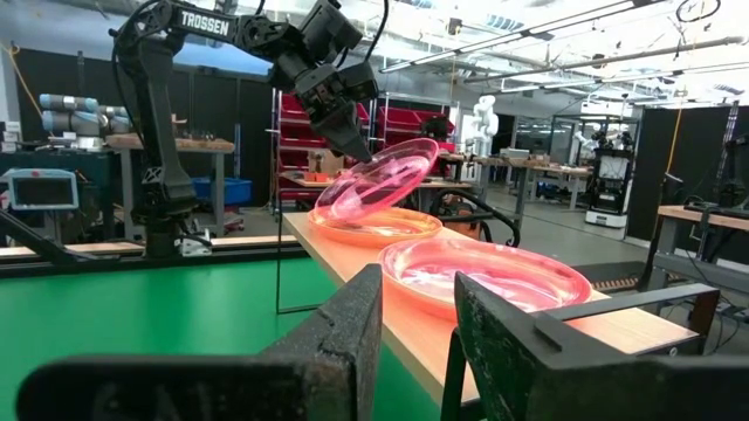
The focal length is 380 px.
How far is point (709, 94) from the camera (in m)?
4.601
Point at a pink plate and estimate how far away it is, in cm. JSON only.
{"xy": [368, 188], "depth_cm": 47.4}
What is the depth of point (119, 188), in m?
2.564
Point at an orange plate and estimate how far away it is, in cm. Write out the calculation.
Position in the image: (402, 222)
Endpoints: (313, 229), (440, 227)
Size in pixels = sqrt((440 - 313)**2 + (229 - 227)**2) = 127 px
Physical size ~ 15.2 cm
Distance = focal length * physical size / size in pixels = 380 * 15.2 / 127 = 45.5 cm
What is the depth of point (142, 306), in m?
0.521
